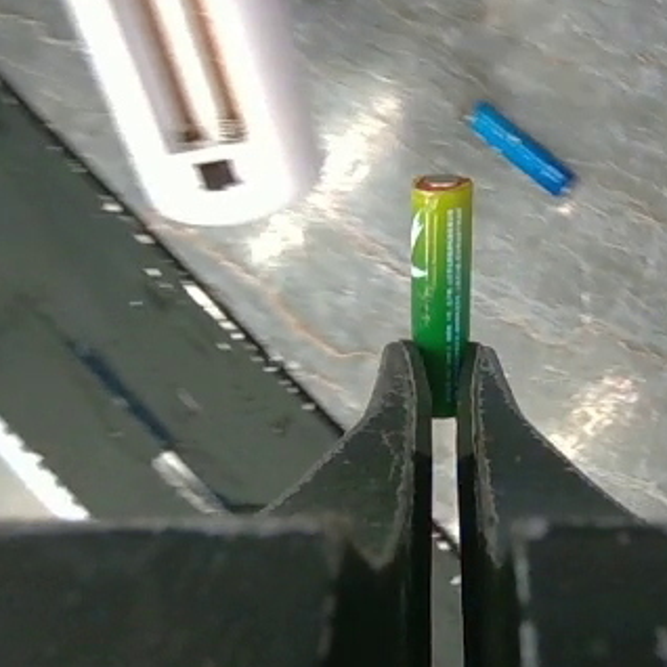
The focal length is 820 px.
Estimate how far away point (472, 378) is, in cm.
12.5
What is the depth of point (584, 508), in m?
0.078
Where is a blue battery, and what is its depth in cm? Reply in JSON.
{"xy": [491, 126], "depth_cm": 28.6}
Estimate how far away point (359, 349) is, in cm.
32.0
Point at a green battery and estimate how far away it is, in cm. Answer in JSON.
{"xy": [441, 200], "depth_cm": 13.3}
